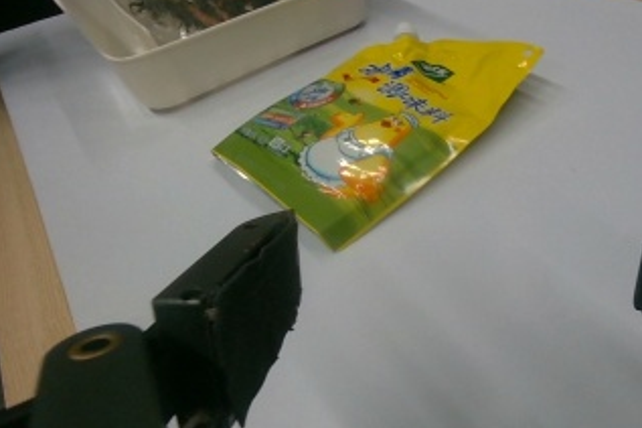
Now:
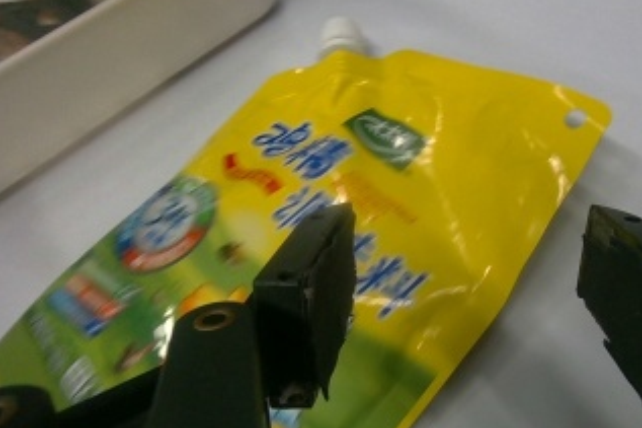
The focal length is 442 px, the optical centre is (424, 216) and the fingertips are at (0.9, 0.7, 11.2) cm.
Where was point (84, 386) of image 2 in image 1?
[281, 145]
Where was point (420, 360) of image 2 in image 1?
[450, 140]
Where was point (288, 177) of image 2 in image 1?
[382, 77]
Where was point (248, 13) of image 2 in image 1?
[349, 21]
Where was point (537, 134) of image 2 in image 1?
[509, 61]
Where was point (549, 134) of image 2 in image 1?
[515, 60]
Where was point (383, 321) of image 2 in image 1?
[434, 125]
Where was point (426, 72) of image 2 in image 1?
[451, 46]
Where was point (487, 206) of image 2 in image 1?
[483, 91]
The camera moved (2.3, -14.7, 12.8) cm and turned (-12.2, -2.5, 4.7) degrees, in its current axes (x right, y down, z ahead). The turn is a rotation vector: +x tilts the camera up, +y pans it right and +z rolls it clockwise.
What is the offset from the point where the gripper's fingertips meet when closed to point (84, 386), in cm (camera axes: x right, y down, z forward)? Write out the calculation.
Match in image 1: (281, 145)
Lens distortion: small
With the camera's turn undone = (281, 145) rotated by (12.2, 2.5, -4.7) degrees = (285, 57)
Shift in y = 57 - 386 = -329 px
Pixels from centre = 57 - 216 = -159 px
Depth = (focal length * move down - pixels from centre * move ahead) / shift = (442 * (-14.7) - (-159) * 12.8) / (-329) = (-6497.4 - (-2035.2)) / (-329) = -4462.2 / (-329) = 13.6 cm
Right of the camera ≈ -10.6 cm
Down from the camera ≈ 5.3 cm
From the fingertips = (right, down, depth) - fingertips = (-10.6, 5.3, 13.6) - (0.9, 0.7, 11.2) = (-11.5, 4.6, 2.4) cm
Between the fingers? no
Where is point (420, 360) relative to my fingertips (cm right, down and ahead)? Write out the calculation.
Match in image 1: (450, 140)
Lens distortion: small
With the camera's turn undone = (450, 140) rotated by (12.2, 2.5, -4.7) degrees = (461, 35)
Shift in y = 35 - 360 = -325 px
Pixels from centre = 35 - 216 = -181 px
Depth = (focal length * move down - pixels from centre * move ahead) / shift = (442 * (-14.7) - (-181) * 12.8) / (-325) = (-6497.4 - (-2316.8)) / (-325) = -4180.6 / (-325) = 12.9 cm
Right of the camera = (x - centre x) * depth / focal length = (420 - 424) * 12.9 / 442 = -0.1 cm
Down from the camera = (y - centre y) * depth / focal length = (360 - 216) * 12.9 / 442 = 4.2 cm
From the fingertips = (right, down, depth) - fingertips = (-0.1, 4.2, 12.9) - (0.9, 0.7, 11.2) = (-1.0, 3.5, 1.7) cm
Between the fingers? no
